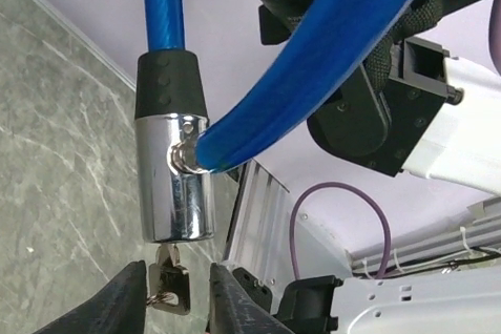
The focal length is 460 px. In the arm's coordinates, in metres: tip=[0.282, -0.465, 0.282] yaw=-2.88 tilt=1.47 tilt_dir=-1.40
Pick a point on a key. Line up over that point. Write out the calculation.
Key: at (168, 273)
Where the gripper would land: (177, 271)
Offset right in the image ≈ -0.005 m
Offset up in the image ≈ -0.003 m
Image right, in the arm's axes = (cos(yaw), sin(yaw)) = (cos(-2.88), sin(-2.88)) = (-0.966, -0.259)
Image up, in the arm's axes = (-sin(yaw), cos(yaw)) = (0.259, -0.966)
Move = offset right · image right + offset up · image up = -0.005 · (-0.966, -0.259) + (-0.003) · (0.259, -0.966) = (0.004, 0.004) m
Target = tip + move = (0.282, -0.465) + (0.004, 0.004) = (0.286, -0.461) m
Distance to move = √(0.004² + 0.004²) = 0.006 m
Already lined up (within 0.02 m)? 0.006 < 0.02, so yes
